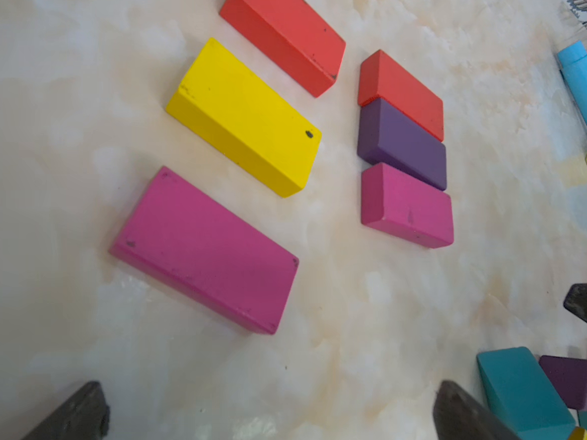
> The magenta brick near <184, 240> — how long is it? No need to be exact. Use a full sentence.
The longest visible dimension of the magenta brick near <184, 240> is 2 inches.
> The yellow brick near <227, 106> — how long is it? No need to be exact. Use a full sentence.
The longest visible dimension of the yellow brick near <227, 106> is 2 inches.
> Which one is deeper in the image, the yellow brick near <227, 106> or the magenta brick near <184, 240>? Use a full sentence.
Comparing how far the magenta brick near <184, 240> and the yellow brick near <227, 106> are from the camera, the farther is the yellow brick.
